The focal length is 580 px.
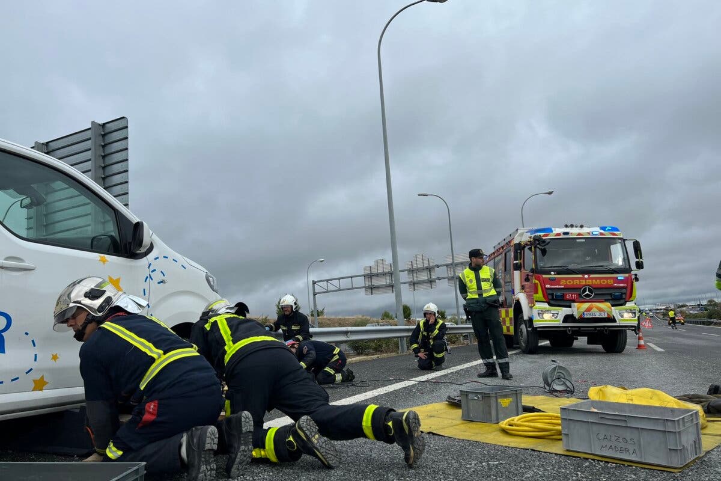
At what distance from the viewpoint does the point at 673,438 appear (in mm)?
3121

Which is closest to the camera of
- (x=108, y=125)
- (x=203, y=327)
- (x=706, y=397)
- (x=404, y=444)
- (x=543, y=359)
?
(x=404, y=444)

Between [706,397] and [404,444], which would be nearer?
[404,444]

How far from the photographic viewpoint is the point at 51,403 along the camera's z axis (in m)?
3.59

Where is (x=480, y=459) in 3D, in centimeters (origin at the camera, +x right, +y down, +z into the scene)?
(72, 132, 349)

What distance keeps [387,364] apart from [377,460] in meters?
7.20

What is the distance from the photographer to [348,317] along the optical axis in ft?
172

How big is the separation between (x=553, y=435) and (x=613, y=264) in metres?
8.94

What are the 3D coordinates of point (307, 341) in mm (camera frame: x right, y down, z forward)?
(-737, 1395, 8008)

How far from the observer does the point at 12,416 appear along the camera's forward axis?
3377 mm

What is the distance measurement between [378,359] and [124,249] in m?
8.66

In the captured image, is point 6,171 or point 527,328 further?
point 527,328

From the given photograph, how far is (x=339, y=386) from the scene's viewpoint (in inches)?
287

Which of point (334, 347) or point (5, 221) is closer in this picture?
point (5, 221)

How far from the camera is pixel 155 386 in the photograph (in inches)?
122

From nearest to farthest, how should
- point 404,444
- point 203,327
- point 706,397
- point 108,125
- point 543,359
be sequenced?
point 404,444
point 203,327
point 706,397
point 108,125
point 543,359

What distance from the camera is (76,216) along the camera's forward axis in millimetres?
4145

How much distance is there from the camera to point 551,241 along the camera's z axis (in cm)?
1209

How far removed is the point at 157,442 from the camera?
10.0 feet

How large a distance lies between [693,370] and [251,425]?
7422 mm

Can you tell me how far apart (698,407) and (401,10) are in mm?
15443

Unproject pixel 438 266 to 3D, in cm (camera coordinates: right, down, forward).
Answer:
(495, 165, 3647)

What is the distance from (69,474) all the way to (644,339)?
2149 centimetres
